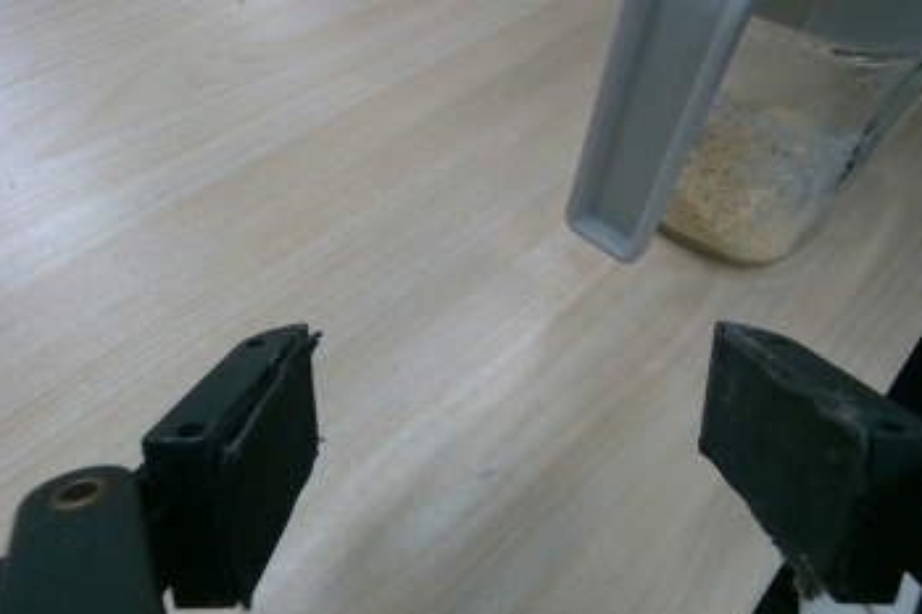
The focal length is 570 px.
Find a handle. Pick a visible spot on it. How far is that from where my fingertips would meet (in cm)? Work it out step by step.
Where the fingertips would meet: at (515, 354), depth ≈ 11.4 cm
Handle: at (678, 35), depth ≈ 10.6 cm
Ahead = object depth - fingertip depth = 10.6 - 11.4 = -0.8 cm
Right of the fingertips ≈ 3.0 cm
Down from the fingertips ≈ -6.0 cm
Distance = sqrt(ahead^2 + right^2 + down^2) = sqrt((-0.8)^2 + 3.0^2 + (-6.0)^2) = 6.8 cm
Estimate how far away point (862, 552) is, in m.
0.07
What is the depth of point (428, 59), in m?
0.23
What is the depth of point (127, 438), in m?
0.14
